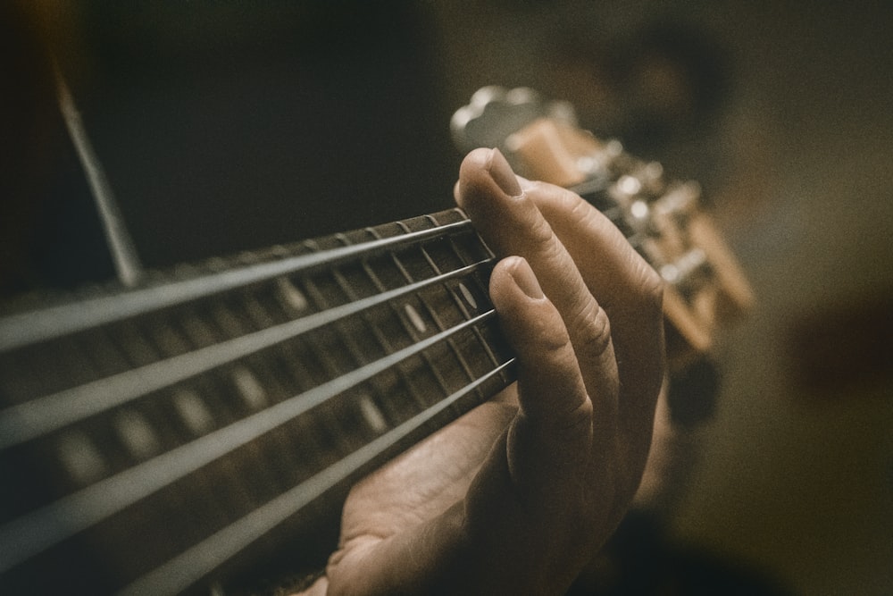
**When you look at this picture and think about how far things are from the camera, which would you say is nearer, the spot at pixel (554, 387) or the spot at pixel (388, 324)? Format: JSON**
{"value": "spot at pixel (388, 324)"}

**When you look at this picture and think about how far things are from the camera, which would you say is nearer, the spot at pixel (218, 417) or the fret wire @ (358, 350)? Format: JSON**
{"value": "spot at pixel (218, 417)"}

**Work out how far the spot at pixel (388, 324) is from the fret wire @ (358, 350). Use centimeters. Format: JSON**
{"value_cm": 1.4}

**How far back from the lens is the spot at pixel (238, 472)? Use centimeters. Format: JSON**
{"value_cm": 13.4}

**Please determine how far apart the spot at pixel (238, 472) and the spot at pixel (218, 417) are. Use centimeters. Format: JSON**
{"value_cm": 1.3}

